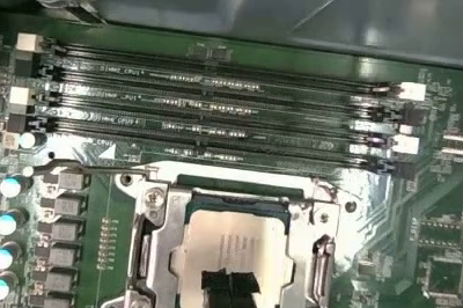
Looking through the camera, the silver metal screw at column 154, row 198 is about 18.6 cm away.
